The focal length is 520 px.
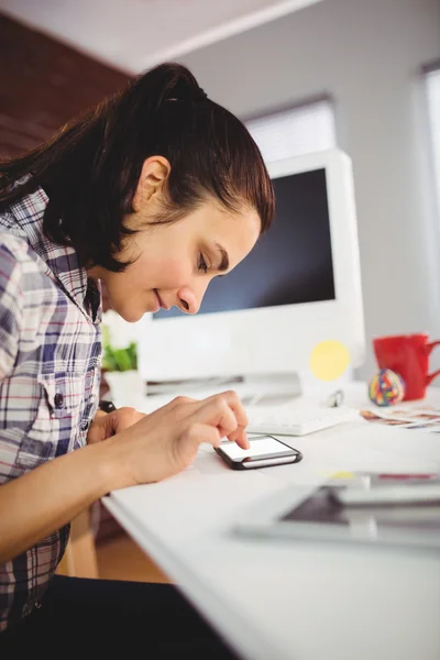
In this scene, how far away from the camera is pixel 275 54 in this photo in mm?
2893

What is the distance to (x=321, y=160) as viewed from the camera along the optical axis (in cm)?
105

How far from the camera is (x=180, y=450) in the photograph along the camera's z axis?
1.66 feet

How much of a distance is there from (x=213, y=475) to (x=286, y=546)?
0.66 ft

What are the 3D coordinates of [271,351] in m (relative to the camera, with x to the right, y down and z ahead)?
(0.11, 0.04, 1.08)

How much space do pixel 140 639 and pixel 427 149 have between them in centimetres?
252

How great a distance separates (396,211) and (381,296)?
42cm

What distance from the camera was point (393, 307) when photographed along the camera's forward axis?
2.58 meters

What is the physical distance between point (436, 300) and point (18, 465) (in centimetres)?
232

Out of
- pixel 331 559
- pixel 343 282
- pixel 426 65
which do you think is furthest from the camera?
pixel 426 65

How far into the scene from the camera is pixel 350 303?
1.02 meters

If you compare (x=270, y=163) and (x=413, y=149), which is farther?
(x=413, y=149)

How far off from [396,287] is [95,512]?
174 centimetres

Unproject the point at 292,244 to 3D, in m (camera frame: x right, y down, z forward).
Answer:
(0.15, -0.18, 1.09)

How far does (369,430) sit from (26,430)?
1.45ft

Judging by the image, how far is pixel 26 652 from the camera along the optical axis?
21.4 inches

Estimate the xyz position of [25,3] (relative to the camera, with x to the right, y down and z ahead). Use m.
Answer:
(-0.86, -1.44, 2.29)

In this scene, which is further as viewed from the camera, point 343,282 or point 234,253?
point 343,282

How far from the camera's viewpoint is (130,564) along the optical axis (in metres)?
2.06

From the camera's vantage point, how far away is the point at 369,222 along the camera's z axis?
2.63 m

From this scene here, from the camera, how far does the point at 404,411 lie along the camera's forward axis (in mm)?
862

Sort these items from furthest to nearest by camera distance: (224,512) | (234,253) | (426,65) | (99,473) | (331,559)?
(426,65) → (234,253) → (99,473) → (224,512) → (331,559)

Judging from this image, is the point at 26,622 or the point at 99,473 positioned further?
the point at 26,622
